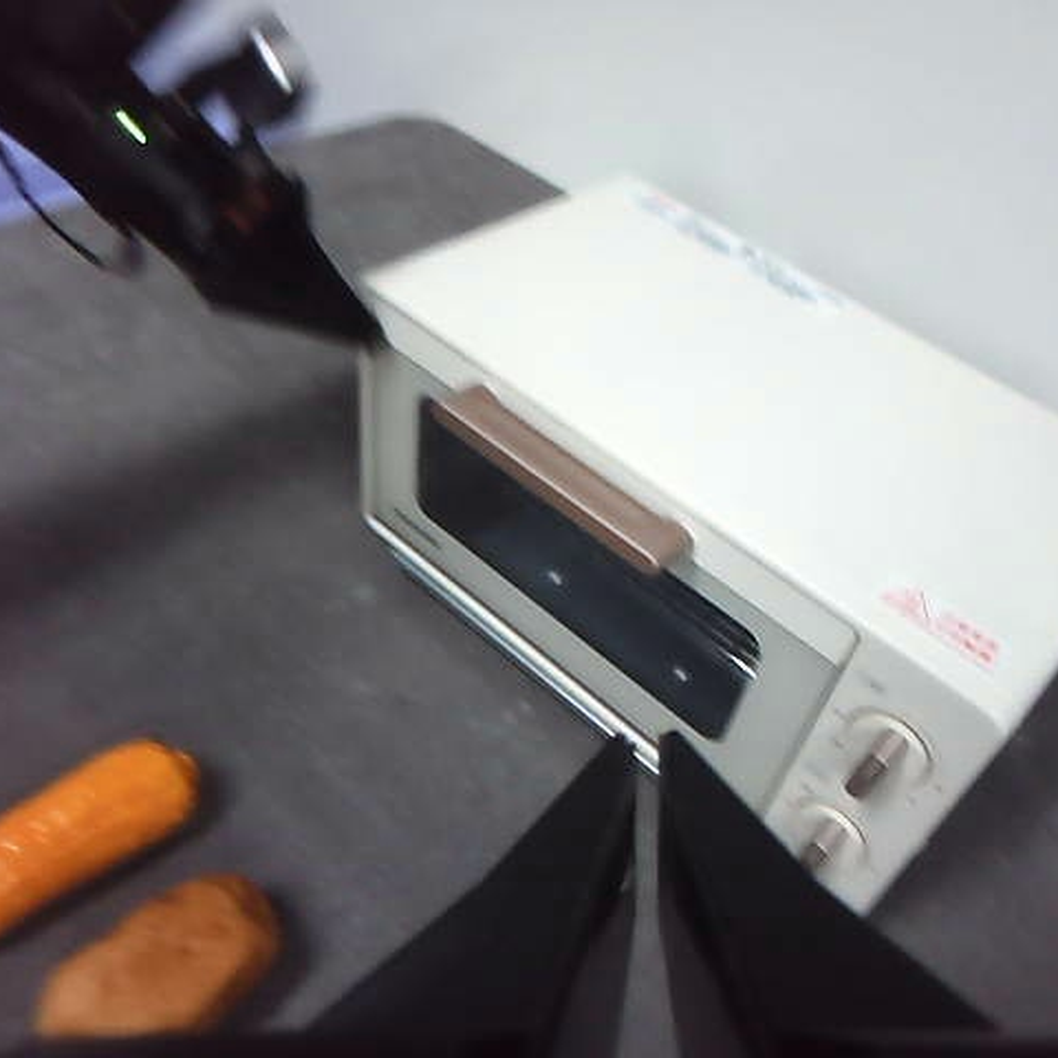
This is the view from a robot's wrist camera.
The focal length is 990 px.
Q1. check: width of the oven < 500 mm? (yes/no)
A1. Yes

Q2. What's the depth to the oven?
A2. About 463 mm

